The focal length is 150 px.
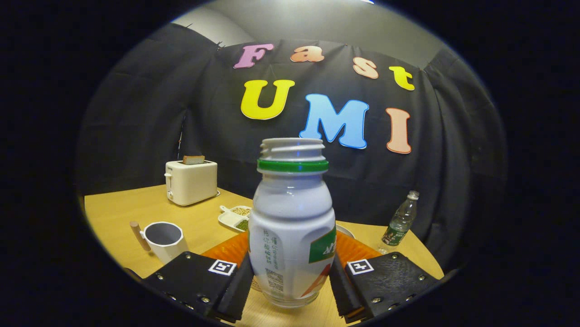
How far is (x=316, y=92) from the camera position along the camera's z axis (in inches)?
28.50

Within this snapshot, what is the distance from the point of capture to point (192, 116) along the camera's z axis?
87.8 centimetres

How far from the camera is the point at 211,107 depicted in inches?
33.30

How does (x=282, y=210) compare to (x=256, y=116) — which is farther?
(x=256, y=116)

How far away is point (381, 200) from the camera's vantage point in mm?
674

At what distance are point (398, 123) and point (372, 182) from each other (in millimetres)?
418

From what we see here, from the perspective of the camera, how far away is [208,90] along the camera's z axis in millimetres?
857

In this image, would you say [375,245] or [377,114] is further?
[377,114]

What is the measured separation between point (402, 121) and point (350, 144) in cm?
38.2

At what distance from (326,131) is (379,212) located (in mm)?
574

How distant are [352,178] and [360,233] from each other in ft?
1.100

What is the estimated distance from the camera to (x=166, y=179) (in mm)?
386

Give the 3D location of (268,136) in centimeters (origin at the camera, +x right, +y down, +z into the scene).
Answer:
(-13.8, -20.2, 77.3)

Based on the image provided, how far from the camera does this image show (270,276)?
0.072m

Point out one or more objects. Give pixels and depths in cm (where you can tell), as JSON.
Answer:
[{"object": "wooden table", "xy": [199, 217], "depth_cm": 38.4}, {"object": "orange coaster", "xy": [256, 284]}]

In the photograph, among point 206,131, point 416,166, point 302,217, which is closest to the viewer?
point 302,217

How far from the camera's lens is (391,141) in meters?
0.660

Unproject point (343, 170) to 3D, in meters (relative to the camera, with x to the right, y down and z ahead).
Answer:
(0.246, 0.007, 0.711)
